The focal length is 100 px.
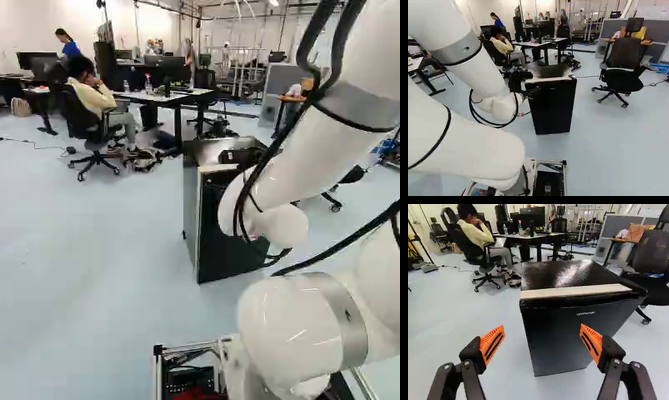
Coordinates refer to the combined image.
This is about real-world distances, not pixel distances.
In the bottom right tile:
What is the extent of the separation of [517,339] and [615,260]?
3487 millimetres

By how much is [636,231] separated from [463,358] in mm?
3084

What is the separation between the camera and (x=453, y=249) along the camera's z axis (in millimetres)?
4697

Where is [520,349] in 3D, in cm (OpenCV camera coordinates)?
(-22.5, 44.7, 100.1)

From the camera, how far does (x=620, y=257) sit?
8.986 ft

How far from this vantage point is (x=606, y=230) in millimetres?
2513

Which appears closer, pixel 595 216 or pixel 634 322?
pixel 634 322

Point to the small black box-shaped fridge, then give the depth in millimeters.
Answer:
(556, 339), 456 millimeters

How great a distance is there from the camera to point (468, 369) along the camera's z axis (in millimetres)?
97

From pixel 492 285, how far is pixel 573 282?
2093mm

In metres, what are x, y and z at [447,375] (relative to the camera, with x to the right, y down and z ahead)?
(-0.092, 0.067, 0.090)

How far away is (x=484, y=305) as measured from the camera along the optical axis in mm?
1557

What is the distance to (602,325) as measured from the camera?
43.5 cm

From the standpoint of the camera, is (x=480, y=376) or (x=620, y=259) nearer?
(x=480, y=376)

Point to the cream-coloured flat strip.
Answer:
(575,290)

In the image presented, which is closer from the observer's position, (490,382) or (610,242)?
(490,382)

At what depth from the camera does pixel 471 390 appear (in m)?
0.079

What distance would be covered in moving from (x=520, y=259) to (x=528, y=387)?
377.3cm

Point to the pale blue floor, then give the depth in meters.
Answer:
[457, 313], 1.418 meters

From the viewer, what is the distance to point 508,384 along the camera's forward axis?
2.555 ft
